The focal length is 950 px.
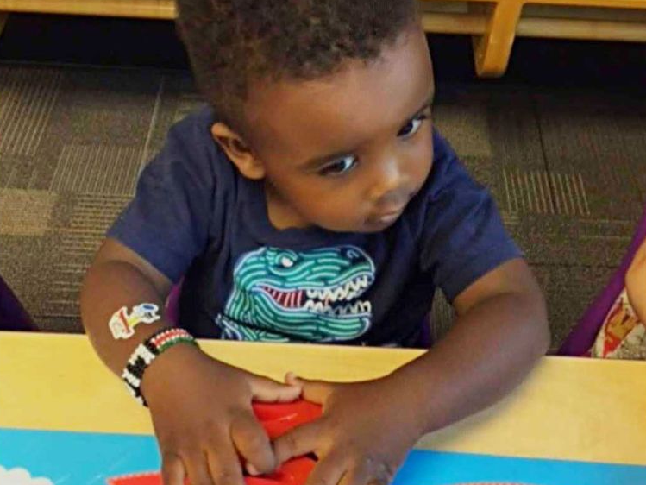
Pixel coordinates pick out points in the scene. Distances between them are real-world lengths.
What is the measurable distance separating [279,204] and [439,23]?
1.14m

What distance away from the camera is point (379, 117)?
571mm

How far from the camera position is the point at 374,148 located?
587 millimetres

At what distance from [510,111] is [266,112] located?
4.24ft

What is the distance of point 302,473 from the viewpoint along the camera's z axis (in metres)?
0.53

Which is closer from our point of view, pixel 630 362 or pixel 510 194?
pixel 630 362

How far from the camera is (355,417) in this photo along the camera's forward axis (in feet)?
1.81

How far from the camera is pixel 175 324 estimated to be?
0.82m

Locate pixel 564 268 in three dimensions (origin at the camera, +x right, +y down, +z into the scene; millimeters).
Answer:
(388, 42, 1521)

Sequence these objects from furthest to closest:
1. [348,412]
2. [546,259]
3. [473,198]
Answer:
[546,259], [473,198], [348,412]

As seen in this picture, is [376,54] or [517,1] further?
[517,1]

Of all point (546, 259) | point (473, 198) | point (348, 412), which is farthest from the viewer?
point (546, 259)

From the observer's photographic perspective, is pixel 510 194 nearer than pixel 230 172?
No

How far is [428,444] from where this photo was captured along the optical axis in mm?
593

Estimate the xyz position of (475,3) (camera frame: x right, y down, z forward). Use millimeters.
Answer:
(294, -461, 1813)

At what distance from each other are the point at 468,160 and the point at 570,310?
37 cm

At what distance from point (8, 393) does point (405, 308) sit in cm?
35

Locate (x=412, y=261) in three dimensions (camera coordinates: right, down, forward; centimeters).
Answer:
(7, 2, 77)

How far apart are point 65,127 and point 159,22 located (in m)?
0.35

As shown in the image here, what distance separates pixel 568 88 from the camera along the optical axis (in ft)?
6.15

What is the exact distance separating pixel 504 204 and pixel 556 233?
4.1 inches

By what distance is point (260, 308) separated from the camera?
794 millimetres

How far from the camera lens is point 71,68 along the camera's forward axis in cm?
188
